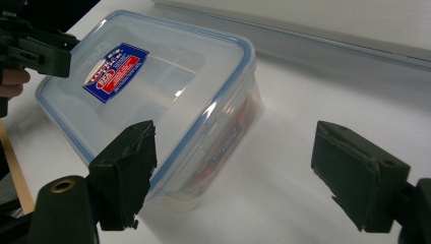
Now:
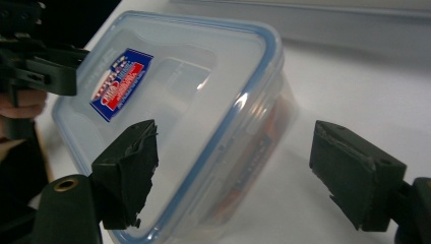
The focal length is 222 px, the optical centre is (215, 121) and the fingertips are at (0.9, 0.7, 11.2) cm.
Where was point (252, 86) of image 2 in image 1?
[232, 81]
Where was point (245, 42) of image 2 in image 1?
[228, 49]
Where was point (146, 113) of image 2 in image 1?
[139, 102]
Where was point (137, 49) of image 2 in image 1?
[133, 44]
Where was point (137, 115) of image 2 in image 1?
[131, 102]
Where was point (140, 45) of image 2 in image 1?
[135, 41]
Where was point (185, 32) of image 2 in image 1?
[179, 34]
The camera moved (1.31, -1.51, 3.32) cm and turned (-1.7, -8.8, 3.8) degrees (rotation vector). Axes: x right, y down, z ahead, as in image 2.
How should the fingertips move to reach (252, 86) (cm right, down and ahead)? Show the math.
In image 1: (232, 81)
Lens distortion: small, but there's too little parallax to triangulate reliably
Estimated depth ~ 9.6 cm
Right of the camera = (x - centre x) * depth / focal length = (252 - 215) * 9.6 / 222 = 1.6 cm
Down from the camera = (y - centre y) * depth / focal length = (86 - 121) * 9.6 / 222 = -1.5 cm
Offset = (right, down, depth) - fingertips = (1.6, -1.5, 9.6) - (0.9, 0.7, 11.2) = (0.7, -2.2, -1.6) cm
Would closing now pinch that exact spot? no
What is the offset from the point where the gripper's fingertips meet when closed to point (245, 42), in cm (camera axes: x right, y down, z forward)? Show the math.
In image 1: (228, 49)
Lens distortion: small
With the camera's turn undone = (228, 49) rotated by (1.7, 8.8, -3.8) degrees = (258, 38)
Disparity in x = 258 - 245 = 13 px
Pixels from centre = 258 - 215 = 43 px
Depth = (focal length * move right - pixels from centre * move ahead) / disparity = (222 * 1.31 - 43 * 3.32) / 13 = (290.82 - 142.76) / 13 = 148.06 / 13 = 11.4 cm
Right of the camera = (x - centre x) * depth / focal length = (245 - 215) * 11.4 / 222 = 1.5 cm
Down from the camera = (y - centre y) * depth / focal length = (42 - 121) * 11.4 / 222 = -4.1 cm
Offset = (right, down, depth) - fingertips = (1.5, -4.1, 11.4) - (0.9, 0.7, 11.2) = (0.6, -4.8, 0.2) cm
Would closing now pinch that exact spot? no
